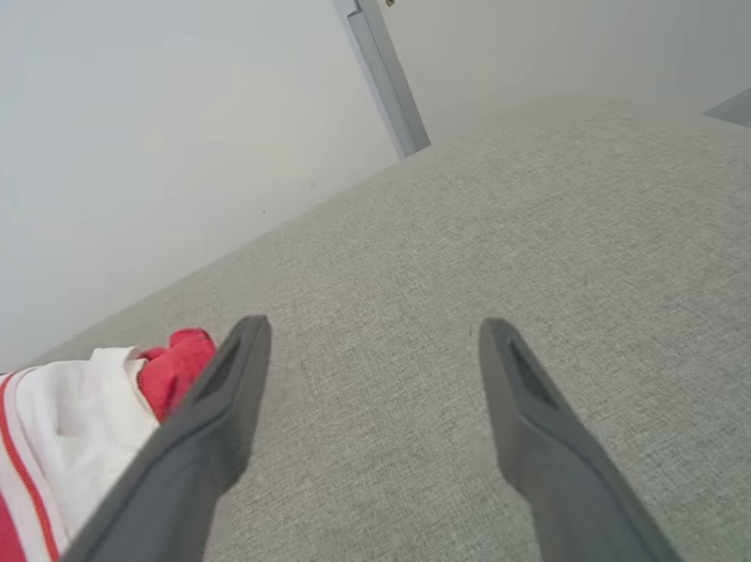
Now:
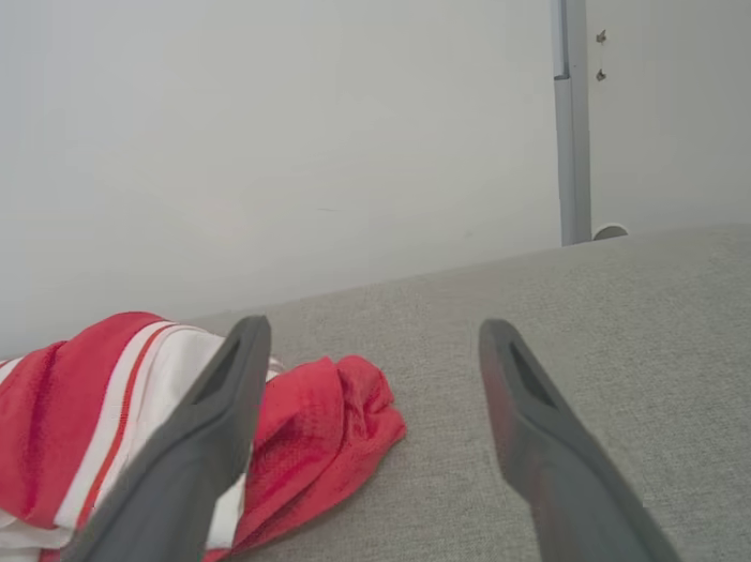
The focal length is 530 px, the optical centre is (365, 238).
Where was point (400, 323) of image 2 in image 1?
[235, 280]
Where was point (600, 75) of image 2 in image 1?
[389, 1]
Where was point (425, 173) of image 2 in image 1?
[252, 138]
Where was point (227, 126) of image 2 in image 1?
[37, 149]
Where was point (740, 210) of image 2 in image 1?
[557, 90]
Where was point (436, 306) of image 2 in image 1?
[267, 254]
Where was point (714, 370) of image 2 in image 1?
[488, 229]
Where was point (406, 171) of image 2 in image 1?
[233, 141]
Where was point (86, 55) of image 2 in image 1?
out of view
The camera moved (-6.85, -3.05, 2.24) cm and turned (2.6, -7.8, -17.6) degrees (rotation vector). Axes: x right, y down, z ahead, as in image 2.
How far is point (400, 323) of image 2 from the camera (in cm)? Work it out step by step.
Same point in image 1: (235, 280)
Lens distortion: small
Corrected for the turn = (235, 280) rotated by (-2.6, 7.8, 17.6) degrees = (298, 273)
Parallax in x = 298 - 400 = -102 px
Pixels from centre = 298 - 365 = -67 px
Depth = (focal length * move right - pixels from centre * move ahead) / parallax = (530 * (-6.85) - (-67) * 2.24) / (-102) = (-3630.5 - (-150.08)) / (-102) = -3480.42 / (-102) = 34.1 cm
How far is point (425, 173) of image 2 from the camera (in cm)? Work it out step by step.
Same point in image 1: (252, 138)
Lens distortion: small
Corrected for the turn = (252, 138) rotated by (-2.6, 7.8, 17.6) degrees = (356, 146)
Parallax in x = 356 - 425 = -69 px
Pixels from centre = 356 - 365 = -9 px
Depth = (focal length * move right - pixels from centre * move ahead) / parallax = (530 * (-6.85) - (-9) * 2.24) / (-69) = (-3630.5 - (-20.16)) / (-69) = -3610.34 / (-69) = 52.3 cm
